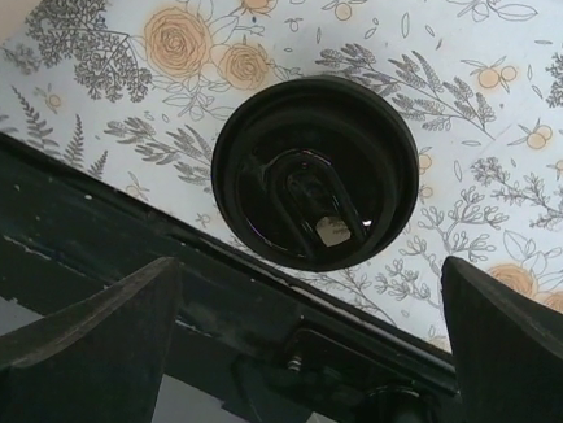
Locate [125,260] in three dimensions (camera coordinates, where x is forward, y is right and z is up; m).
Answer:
(0.374, -0.112, -0.035)

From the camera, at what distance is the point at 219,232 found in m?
0.348

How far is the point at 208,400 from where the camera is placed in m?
0.420

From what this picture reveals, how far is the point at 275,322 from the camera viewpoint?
0.376m

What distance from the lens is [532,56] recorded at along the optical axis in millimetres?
267

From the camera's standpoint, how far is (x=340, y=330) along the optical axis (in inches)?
14.51

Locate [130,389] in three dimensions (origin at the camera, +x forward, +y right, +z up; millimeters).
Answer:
(119, -34, -41)

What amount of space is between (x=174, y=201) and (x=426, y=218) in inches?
6.50

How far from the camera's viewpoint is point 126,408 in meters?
0.117

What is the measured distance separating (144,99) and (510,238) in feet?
0.803

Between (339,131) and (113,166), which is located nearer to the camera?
(339,131)

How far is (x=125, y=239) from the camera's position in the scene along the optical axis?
367 mm

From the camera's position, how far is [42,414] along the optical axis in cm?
8.2

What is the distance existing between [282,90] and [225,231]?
0.163 metres

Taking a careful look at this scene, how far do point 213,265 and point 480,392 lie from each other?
26.5 cm

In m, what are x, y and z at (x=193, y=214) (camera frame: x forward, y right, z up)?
(0.346, -0.058, -0.002)

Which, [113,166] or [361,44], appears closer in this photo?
[361,44]

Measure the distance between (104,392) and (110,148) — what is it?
0.254 meters

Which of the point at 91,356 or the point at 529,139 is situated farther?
the point at 529,139

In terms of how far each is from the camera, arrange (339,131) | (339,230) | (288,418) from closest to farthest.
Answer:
(339,131) → (339,230) → (288,418)

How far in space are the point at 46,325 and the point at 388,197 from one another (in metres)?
0.137

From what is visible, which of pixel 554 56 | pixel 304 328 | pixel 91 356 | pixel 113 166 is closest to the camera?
pixel 91 356

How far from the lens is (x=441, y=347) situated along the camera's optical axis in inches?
14.19
